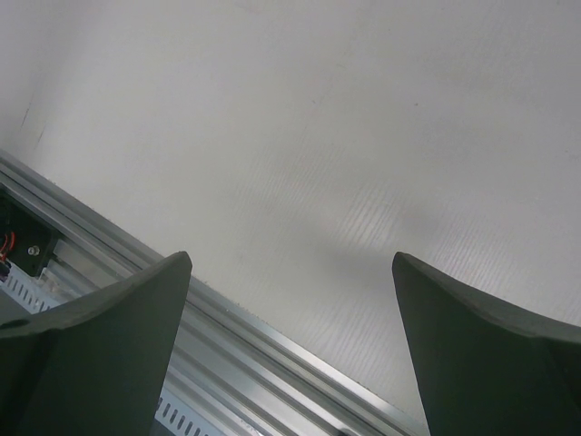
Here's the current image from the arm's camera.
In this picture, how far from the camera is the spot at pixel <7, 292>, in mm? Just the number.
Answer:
480
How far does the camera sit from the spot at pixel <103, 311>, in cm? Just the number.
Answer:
8.6
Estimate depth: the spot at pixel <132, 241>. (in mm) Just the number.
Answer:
419
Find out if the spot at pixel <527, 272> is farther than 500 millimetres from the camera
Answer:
nope
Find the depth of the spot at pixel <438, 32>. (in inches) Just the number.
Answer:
12.9
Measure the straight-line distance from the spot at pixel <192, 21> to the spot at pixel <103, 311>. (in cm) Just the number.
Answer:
41.8
